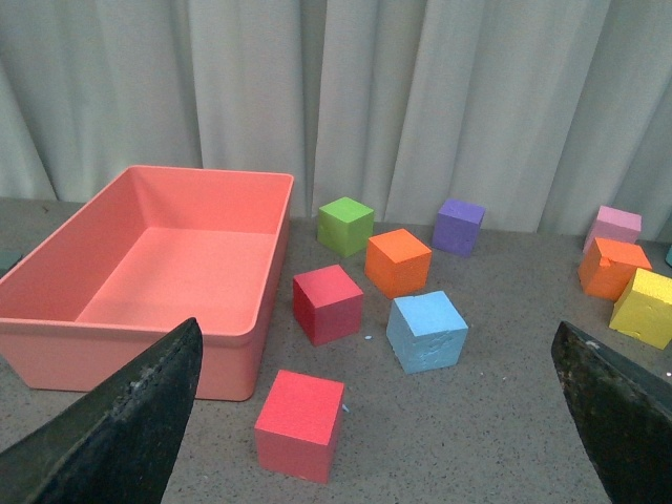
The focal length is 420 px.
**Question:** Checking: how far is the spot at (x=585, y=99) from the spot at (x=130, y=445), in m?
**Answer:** Roughly 0.739 m

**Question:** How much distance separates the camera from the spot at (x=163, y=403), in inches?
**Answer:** Roughly 3.2 in

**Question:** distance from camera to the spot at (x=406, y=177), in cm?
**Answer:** Roughly 67.3 cm

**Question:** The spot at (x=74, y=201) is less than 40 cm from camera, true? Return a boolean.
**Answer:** False

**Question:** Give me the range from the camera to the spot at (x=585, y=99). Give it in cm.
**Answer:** Roughly 62.3 cm

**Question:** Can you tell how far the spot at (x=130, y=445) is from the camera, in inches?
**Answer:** Roughly 2.8 in

